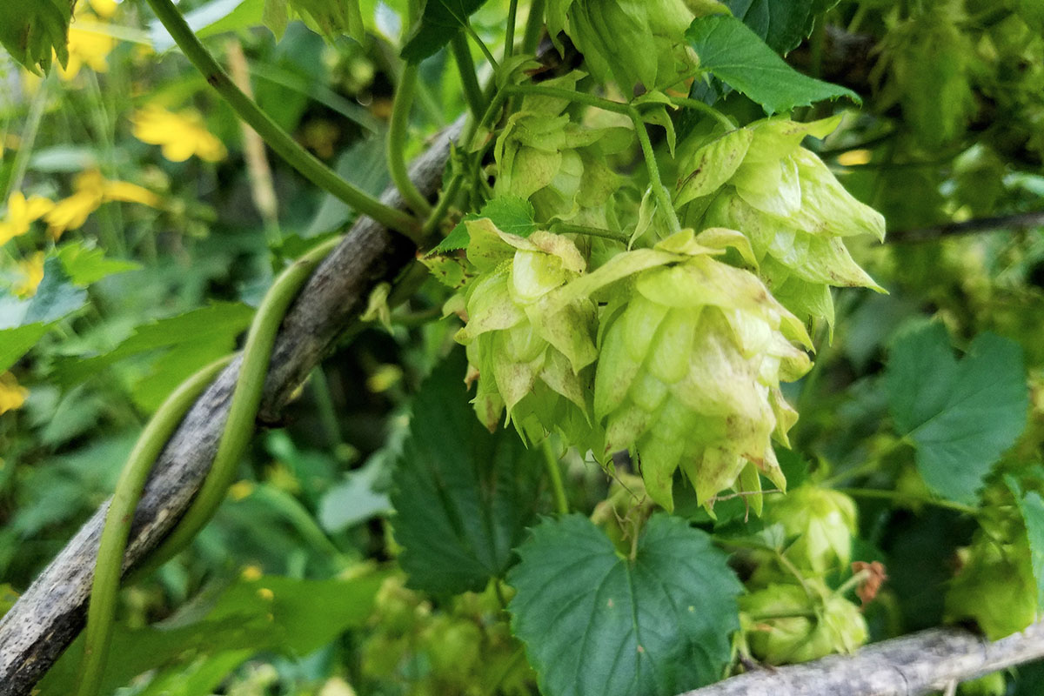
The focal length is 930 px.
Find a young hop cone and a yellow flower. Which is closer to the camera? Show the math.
Young hop cone: pixel (693, 364), depth ~ 12.1 cm
Yellow flower: pixel (93, 200), depth ~ 35.8 cm
Comparison: 12.1 < 35.8
Closer: young hop cone
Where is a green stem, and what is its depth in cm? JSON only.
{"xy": [241, 403], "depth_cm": 17.1}
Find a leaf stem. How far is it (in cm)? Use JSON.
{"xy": [401, 142], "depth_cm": 18.4}
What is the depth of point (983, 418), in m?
0.234
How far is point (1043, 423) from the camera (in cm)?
24.5
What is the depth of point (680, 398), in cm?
12.2
